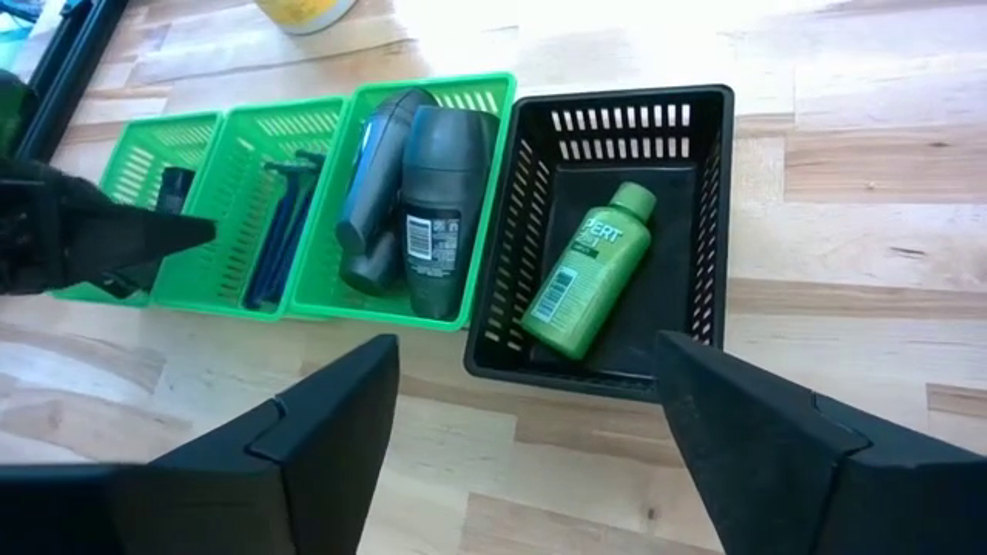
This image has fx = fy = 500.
[INFO] range to the black basket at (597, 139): 11.3 inches
[INFO] range to the green bottle: 10.1 inches
[INFO] TCP correction for the black basket: right 2.0 inches and up 1.1 inches
